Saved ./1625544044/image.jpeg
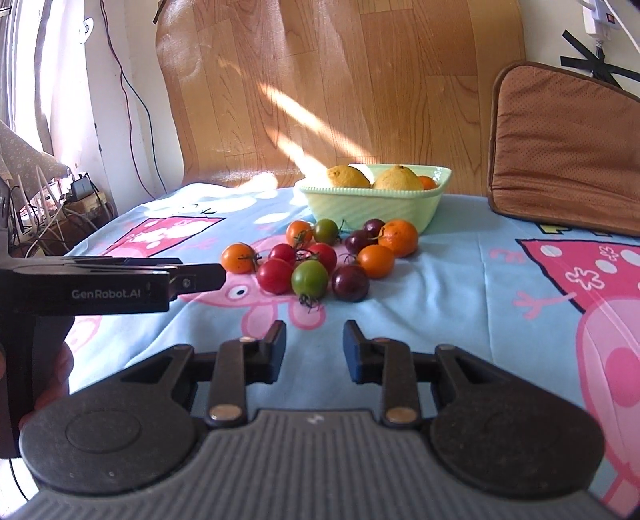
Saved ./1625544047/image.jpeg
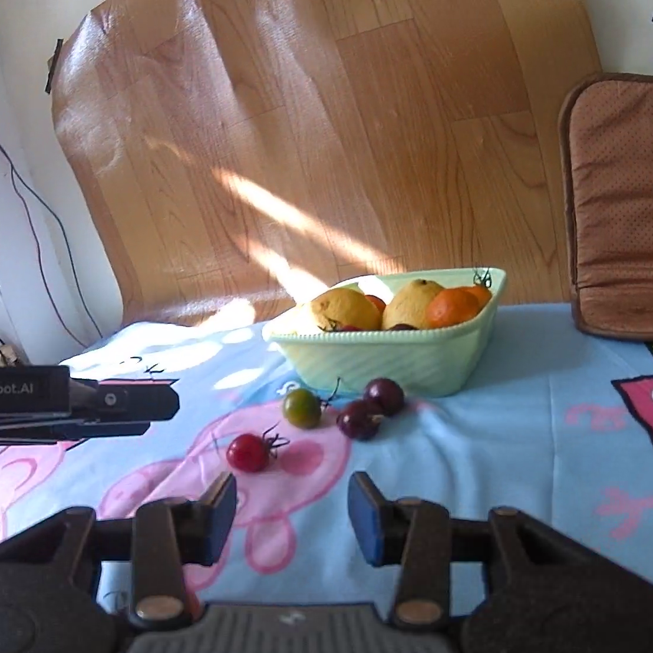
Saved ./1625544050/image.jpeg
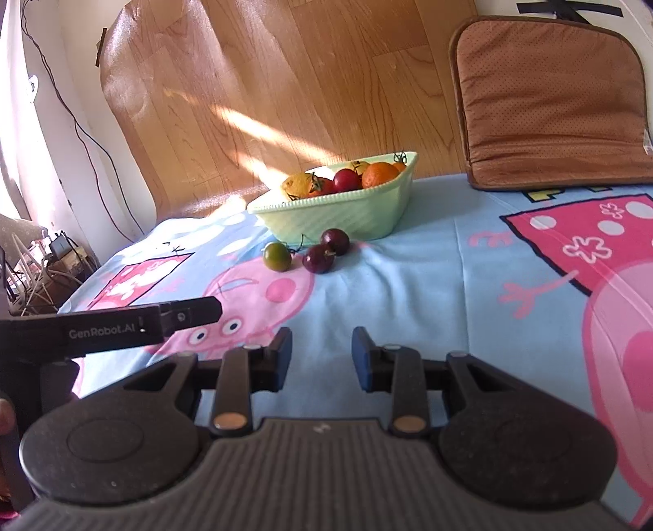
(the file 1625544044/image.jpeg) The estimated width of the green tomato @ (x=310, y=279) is 1.2 inches.
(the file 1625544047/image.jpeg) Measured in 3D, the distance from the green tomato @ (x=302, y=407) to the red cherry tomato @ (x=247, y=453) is 2.0 inches.
